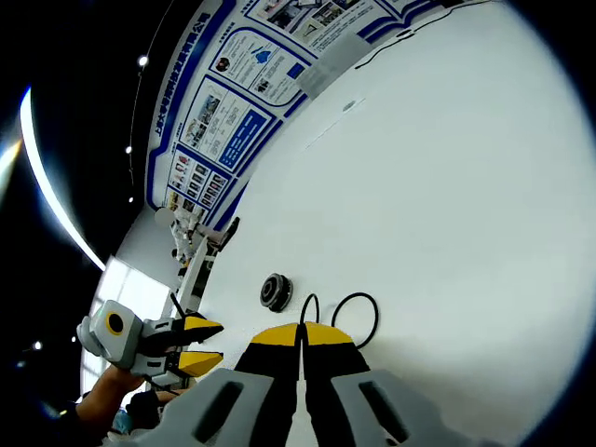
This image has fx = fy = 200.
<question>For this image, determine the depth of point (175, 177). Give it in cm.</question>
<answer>282.2 cm.</answer>
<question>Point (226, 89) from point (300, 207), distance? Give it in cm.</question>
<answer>225.1 cm.</answer>
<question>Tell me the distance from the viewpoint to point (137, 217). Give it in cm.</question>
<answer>331.4 cm.</answer>
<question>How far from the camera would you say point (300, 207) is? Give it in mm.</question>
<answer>310 mm.</answer>
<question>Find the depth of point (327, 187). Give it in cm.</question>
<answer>26.8 cm.</answer>
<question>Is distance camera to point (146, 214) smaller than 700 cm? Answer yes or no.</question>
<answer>Yes.</answer>
